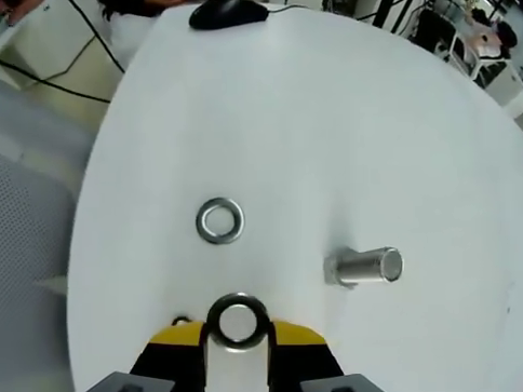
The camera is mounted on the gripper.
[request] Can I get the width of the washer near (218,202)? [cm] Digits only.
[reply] 3.5
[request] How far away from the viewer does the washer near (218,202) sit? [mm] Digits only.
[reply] 170
